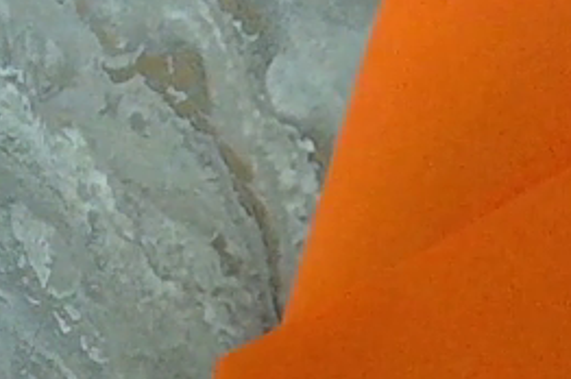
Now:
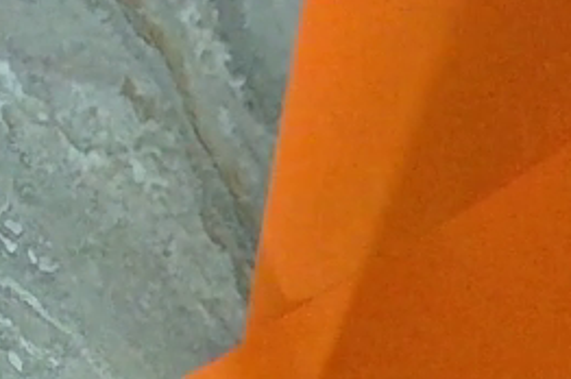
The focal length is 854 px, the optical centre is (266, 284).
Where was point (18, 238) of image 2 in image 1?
[74, 323]
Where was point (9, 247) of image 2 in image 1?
[63, 327]
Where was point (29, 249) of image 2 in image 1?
[82, 336]
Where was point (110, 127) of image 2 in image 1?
[192, 267]
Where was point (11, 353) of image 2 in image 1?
out of view
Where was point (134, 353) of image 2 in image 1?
out of view
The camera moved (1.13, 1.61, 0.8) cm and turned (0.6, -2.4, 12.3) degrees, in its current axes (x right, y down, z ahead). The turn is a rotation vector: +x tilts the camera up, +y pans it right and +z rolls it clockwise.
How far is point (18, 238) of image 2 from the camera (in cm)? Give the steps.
In image 1: (74, 323)
Lens distortion: small
Corrected for the turn = (74, 323) rotated by (-0.6, 2.4, -12.3) degrees = (124, 367)
Disparity in y = 367 - 238 = 129 px
Pixels from centre = 367 - 284 = 83 px
Depth = (focal length * move down - pixels from centre * move ahead) / disparity = (854 * 1.61 - 83 * 0.8) / 129 = (1374.94 - 66.4) / 129 = 1308.54 / 129 = 10.1 cm
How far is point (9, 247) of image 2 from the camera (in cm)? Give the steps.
In image 1: (63, 327)
Lens distortion: small
Corrected for the turn = (63, 327) rotated by (-0.6, 2.4, -12.3) degrees = (115, 374)
Disparity in y = 374 - 247 = 127 px
Pixels from centre = 374 - 284 = 90 px
Depth = (focal length * move down - pixels from centre * move ahead) / disparity = (854 * 1.61 - 90 * 0.8) / 127 = (1374.94 - 72) / 127 = 1302.94 / 127 = 10.3 cm
